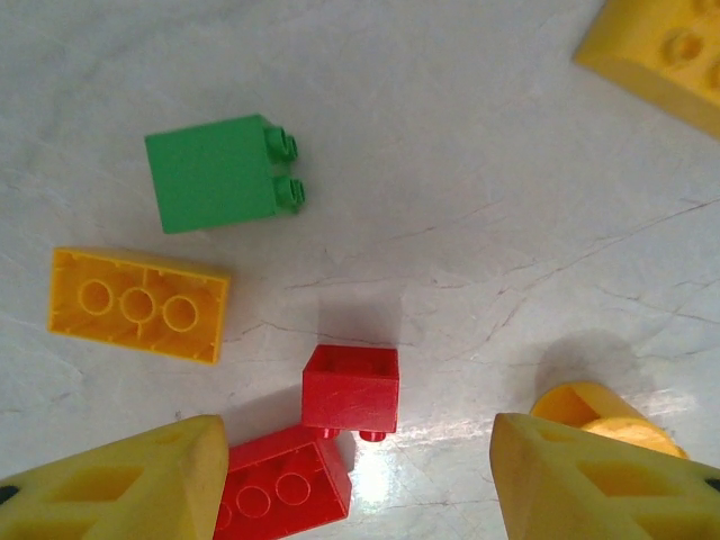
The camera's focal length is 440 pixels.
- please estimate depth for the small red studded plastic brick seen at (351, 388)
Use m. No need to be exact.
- roughly 0.14 metres
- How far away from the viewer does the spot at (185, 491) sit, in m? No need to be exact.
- roughly 0.07 metres
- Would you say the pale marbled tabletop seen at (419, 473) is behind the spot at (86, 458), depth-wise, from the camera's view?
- yes
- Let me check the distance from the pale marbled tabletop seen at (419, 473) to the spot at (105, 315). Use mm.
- roughly 135 millimetres
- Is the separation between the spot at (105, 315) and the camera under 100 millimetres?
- no
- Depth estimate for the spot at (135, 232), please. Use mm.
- roughly 174 millimetres
